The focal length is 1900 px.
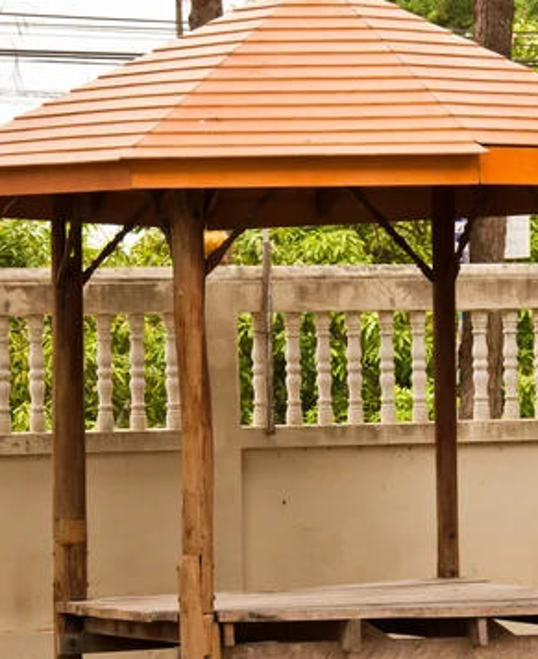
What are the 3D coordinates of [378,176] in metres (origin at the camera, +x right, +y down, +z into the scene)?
(0.42, -0.59, 7.26)

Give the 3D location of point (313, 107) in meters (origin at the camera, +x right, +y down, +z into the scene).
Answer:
(0.18, -0.89, 7.56)

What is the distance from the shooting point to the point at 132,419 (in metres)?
9.56

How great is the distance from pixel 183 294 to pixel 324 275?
7.14ft

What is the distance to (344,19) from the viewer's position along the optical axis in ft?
27.1

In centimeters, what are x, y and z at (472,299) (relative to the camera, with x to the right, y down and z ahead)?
(106, -15, 984)

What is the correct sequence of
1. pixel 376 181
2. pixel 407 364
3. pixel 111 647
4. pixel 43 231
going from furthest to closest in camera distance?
1. pixel 43 231
2. pixel 407 364
3. pixel 111 647
4. pixel 376 181

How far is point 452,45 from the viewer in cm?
835

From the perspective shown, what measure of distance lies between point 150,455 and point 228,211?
132cm

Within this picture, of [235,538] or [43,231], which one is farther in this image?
[43,231]

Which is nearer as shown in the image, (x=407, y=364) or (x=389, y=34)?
(x=389, y=34)

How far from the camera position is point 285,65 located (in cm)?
790

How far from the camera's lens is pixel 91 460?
31.3ft

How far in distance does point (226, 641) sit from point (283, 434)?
6.86ft

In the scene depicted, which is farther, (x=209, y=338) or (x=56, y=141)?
(x=209, y=338)

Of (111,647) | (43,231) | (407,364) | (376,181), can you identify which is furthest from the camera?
(43,231)

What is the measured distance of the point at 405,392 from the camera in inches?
671

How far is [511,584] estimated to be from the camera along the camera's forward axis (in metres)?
9.95

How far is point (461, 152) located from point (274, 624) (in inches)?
90.0

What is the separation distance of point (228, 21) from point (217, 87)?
851 mm

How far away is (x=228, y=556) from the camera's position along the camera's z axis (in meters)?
9.66

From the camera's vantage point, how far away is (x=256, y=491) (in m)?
9.73

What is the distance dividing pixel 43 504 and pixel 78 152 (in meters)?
2.52
